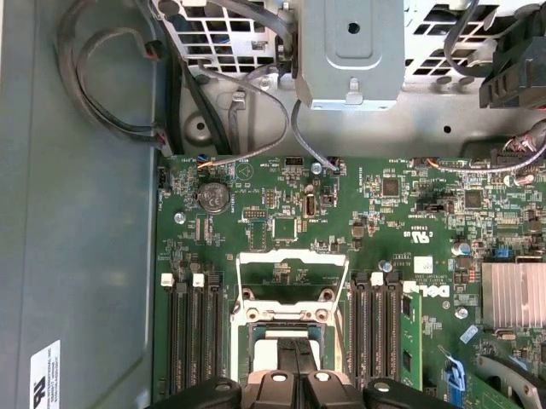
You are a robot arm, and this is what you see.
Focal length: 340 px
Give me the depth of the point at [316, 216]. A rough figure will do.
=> 23 centimetres
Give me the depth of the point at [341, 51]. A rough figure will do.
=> 16 centimetres
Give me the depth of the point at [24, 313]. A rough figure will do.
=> 11 centimetres
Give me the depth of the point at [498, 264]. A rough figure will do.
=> 22 centimetres
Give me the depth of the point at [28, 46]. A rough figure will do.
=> 12 centimetres
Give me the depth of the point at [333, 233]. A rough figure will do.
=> 23 centimetres
